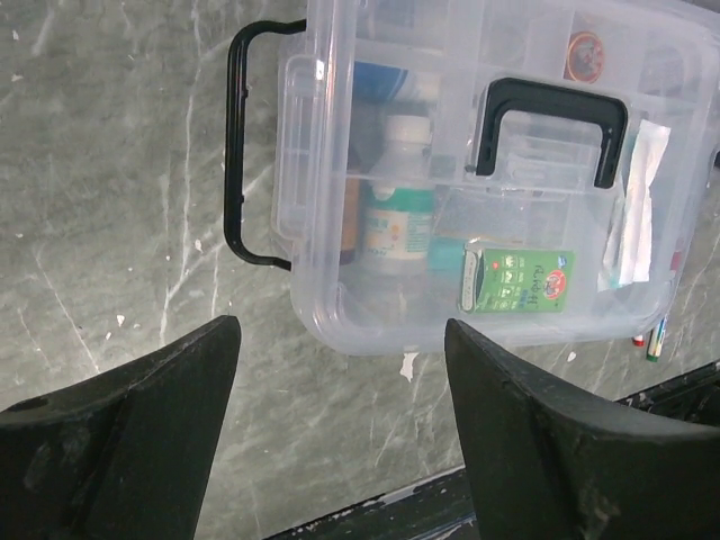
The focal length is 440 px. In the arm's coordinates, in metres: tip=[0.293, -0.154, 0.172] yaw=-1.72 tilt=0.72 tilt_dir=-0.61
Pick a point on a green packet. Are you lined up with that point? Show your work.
Green packet: pixel (503, 280)
Spot straight below the gripper: (333, 301)
Offset right in the image ≈ 0.087 m
Offset up in the image ≈ -0.001 m
Image right, in the arm's axes = (cos(yaw), sin(yaw)) = (cos(-1.72), sin(-1.72)) = (-0.149, -0.989)
Image up, in the arm's axes = (-sin(yaw), cos(yaw)) = (0.989, -0.149)
Move = offset right · image right + offset up · image up = 0.087 · (-0.149, -0.989) + (-0.001) · (0.989, -0.149) = (-0.014, -0.086) m
Goal = tip + move = (0.293, -0.154) + (-0.014, -0.086) = (0.279, -0.240) m
Distance to move = √((-0.014)² + (-0.086)²) = 0.087 m
Lined up (within 0.02 m)? 0.087 ≥ 0.02, so no
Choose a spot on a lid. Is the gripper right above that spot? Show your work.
Lid: pixel (546, 227)
Spot straight below the gripper: (333, 301)
Offset right in the image ≈ 0.108 m
Offset up in the image ≈ 0.024 m
Image right, in the arm's axes = (cos(yaw), sin(yaw)) = (cos(-1.72), sin(-1.72)) = (-0.149, -0.989)
Image up, in the arm's axes = (-sin(yaw), cos(yaw)) = (0.989, -0.149)
Move = offset right · image right + offset up · image up = 0.108 · (-0.149, -0.989) + 0.024 · (0.989, -0.149) = (0.008, -0.110) m
Goal = tip + move = (0.293, -0.154) + (0.008, -0.110) = (0.301, -0.264) m
Distance to move = √(0.008² + (-0.110)²) = 0.110 m
Lined up (within 0.02 m)? 0.110 ≥ 0.02, so no
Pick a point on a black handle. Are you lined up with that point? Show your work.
Black handle: pixel (239, 92)
Spot straight below the gripper: (333, 301)
Offset right in the image ≈ -0.020 m
Offset up in the image ≈ 0.097 m
Image right, in the arm's axes = (cos(yaw), sin(yaw)) = (cos(-1.72), sin(-1.72)) = (-0.149, -0.989)
Image up, in the arm's axes = (-sin(yaw), cos(yaw)) = (0.989, -0.149)
Move = offset right · image right + offset up · image up = -0.020 · (-0.149, -0.989) + 0.097 · (0.989, -0.149) = (0.099, 0.005) m
Goal = tip + move = (0.293, -0.154) + (0.099, 0.005) = (0.392, -0.149) m
Distance to move = √(0.099² + 0.005²) = 0.099 m
Lined up (within 0.02 m)? 0.099 ≥ 0.02, so no
